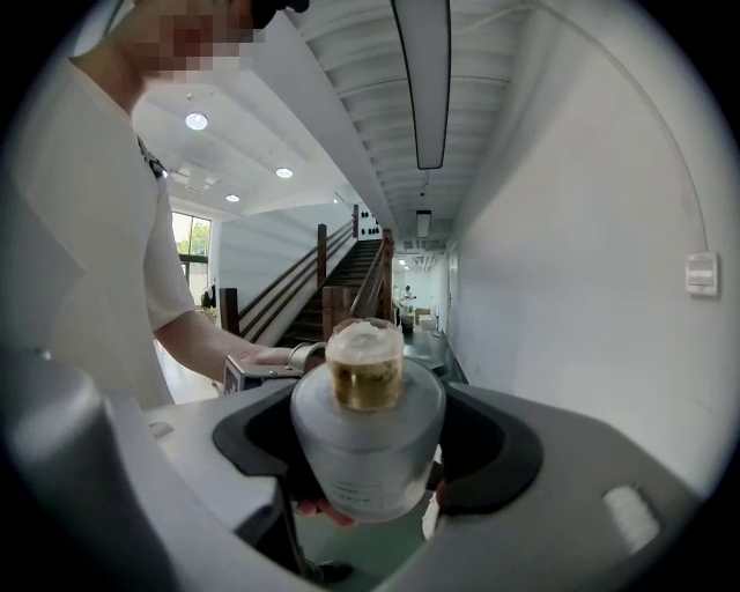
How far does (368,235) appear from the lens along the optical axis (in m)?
7.56

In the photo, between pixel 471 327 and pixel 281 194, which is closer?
pixel 471 327

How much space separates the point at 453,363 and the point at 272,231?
3873 millimetres

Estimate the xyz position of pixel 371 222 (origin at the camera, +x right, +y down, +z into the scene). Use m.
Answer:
(0.081, -3.254, 7.553)

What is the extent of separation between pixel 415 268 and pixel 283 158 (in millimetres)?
6569

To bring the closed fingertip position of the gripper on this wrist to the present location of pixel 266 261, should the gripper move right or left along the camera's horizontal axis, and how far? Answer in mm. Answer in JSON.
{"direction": "left", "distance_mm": 1553}

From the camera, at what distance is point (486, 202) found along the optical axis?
4.800 ft

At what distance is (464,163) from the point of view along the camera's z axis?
1.50 m

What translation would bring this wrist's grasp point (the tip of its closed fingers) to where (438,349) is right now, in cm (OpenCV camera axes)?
(159.8, 122.3, 368.8)

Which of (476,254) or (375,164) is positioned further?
(476,254)

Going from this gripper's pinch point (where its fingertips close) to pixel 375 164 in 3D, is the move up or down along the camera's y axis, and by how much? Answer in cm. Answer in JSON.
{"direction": "up", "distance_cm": 149.0}

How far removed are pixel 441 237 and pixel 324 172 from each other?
5.68 metres

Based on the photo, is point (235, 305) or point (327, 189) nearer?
point (235, 305)

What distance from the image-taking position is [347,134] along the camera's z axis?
102.2cm

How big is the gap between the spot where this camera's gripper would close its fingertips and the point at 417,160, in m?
1.51

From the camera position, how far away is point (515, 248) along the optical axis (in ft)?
3.32

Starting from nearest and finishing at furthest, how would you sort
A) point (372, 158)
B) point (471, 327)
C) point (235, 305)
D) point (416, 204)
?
1. point (372, 158)
2. point (235, 305)
3. point (471, 327)
4. point (416, 204)

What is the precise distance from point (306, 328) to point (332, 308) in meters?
1.66

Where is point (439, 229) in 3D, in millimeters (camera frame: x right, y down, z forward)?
(1592, -1483, 3691)

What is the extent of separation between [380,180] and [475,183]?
1.17 meters

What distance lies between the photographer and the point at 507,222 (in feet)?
3.59

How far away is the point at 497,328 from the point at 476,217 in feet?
4.40

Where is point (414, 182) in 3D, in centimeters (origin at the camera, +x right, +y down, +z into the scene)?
(58.0, -146.7, 201.5)

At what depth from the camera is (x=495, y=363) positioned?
4.268 feet

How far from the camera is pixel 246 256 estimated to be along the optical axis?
6.701 feet

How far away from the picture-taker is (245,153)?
451.6 centimetres

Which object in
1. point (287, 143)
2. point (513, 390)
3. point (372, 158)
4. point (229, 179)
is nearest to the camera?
point (513, 390)
